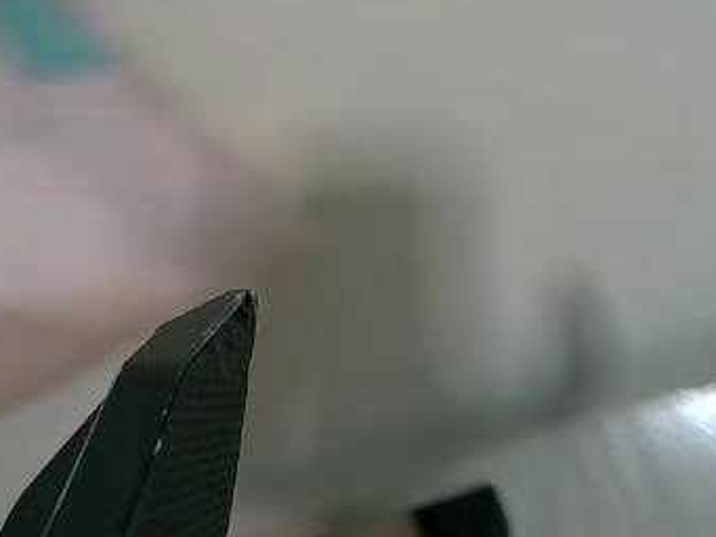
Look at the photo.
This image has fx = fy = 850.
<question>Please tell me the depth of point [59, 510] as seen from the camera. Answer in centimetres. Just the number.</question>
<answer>7.5</answer>
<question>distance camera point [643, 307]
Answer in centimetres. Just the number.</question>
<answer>23.4</answer>
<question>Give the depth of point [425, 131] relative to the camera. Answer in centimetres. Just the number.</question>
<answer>24.3</answer>
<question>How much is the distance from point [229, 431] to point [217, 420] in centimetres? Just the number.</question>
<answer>0.5</answer>
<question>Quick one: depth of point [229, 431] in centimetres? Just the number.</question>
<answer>10.1</answer>
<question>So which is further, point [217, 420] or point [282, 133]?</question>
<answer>point [282, 133]</answer>
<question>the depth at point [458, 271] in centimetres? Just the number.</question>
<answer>24.1</answer>
